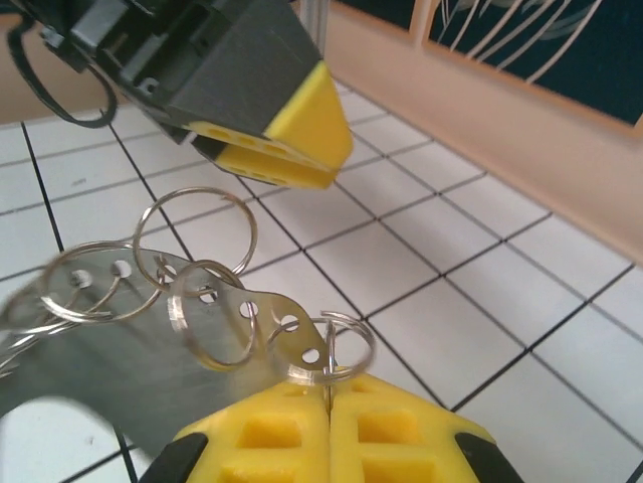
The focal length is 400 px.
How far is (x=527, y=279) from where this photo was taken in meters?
0.396

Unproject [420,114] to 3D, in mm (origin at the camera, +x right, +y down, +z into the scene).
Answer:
(163, -215, 649)

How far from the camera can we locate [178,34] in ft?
0.466

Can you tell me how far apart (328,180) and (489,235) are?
29.9 centimetres

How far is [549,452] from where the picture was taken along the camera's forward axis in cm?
27.4

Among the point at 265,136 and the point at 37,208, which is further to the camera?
the point at 37,208

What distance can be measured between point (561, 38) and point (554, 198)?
0.612 feet

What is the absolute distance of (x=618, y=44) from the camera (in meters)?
0.407

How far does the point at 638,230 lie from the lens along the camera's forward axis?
0.442 meters

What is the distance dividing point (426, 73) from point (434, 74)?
0.016 metres

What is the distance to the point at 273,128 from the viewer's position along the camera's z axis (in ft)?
0.461

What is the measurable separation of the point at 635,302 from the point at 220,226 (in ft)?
1.384

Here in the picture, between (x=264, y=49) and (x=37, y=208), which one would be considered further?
(x=37, y=208)

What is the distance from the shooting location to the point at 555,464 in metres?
0.268

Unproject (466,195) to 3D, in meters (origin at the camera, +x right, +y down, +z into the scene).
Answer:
(0.183, -0.063, 0.497)

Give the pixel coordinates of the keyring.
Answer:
[251,302]

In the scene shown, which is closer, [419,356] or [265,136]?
[265,136]

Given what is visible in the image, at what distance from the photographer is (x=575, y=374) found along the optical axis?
32.0 cm
